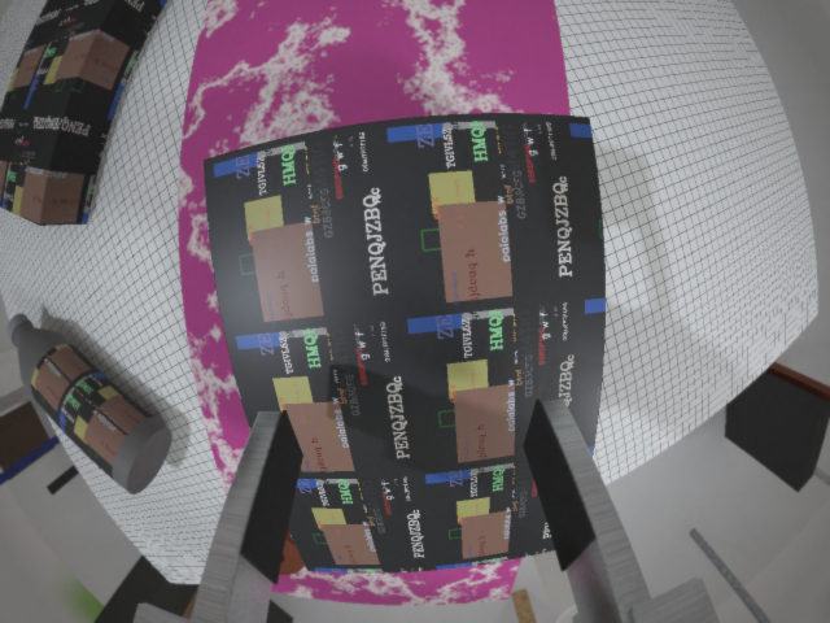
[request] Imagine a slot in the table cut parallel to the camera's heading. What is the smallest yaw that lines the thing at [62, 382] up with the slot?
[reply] 58°
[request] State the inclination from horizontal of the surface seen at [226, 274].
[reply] 0°
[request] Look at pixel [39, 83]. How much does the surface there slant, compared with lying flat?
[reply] 0°
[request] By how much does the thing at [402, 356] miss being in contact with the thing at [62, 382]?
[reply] 12.7cm
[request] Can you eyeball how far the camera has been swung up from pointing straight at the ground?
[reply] 11°
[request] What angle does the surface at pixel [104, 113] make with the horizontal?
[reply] 90°
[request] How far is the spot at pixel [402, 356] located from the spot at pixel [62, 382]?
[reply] 27.1cm
